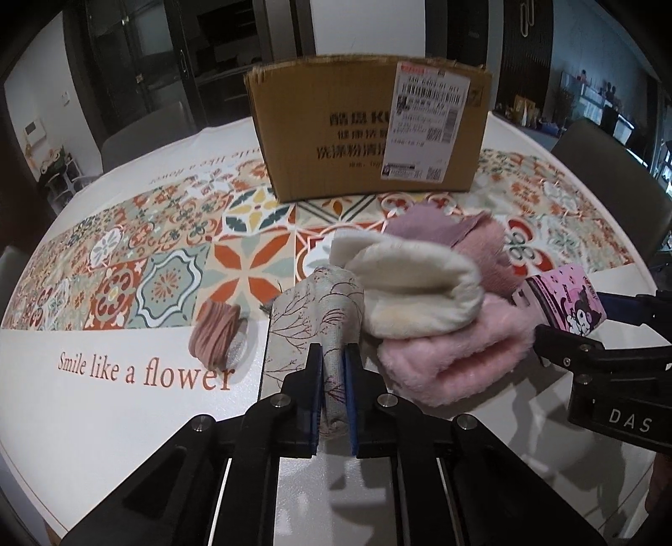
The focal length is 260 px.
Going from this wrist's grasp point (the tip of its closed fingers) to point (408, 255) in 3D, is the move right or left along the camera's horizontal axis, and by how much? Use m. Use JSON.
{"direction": "right", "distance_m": 0.038}

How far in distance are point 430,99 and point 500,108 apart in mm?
2521

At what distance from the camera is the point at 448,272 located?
0.109 meters

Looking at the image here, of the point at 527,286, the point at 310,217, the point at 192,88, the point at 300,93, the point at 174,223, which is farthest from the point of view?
the point at 192,88

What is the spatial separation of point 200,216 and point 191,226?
0.017m

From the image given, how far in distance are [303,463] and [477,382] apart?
11.1cm

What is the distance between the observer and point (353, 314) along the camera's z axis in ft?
0.426

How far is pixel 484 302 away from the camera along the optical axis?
134 mm

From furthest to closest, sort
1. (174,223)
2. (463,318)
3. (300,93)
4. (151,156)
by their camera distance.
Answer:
(151,156) → (174,223) → (300,93) → (463,318)

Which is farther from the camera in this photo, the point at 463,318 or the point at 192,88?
the point at 192,88

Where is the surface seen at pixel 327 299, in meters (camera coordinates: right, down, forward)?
(-0.003, 0.007, 0.129)

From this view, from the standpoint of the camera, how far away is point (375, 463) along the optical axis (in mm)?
126

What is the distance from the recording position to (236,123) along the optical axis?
530mm

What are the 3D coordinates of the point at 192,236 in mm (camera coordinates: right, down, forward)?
(-162, -57, 263)

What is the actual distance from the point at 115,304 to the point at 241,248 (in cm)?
16.7

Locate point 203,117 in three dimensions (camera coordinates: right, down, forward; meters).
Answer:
(-0.787, -1.025, 1.185)

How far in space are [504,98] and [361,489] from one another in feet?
9.369

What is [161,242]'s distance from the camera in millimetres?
265

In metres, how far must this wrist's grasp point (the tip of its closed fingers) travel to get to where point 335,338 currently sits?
0.017

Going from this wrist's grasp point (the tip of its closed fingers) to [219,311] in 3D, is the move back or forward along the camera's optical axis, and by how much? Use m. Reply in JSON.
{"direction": "forward", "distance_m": 0.030}

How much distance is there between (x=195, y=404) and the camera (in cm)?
15.2

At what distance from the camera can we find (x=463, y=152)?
0.222 meters

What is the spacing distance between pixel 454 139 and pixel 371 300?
0.194 m

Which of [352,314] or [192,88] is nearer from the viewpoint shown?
[352,314]

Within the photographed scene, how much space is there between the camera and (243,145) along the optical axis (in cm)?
41.2

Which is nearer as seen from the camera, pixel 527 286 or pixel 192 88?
pixel 527 286

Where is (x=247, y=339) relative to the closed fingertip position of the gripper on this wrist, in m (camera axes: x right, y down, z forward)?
(-0.063, 0.005, 0.051)
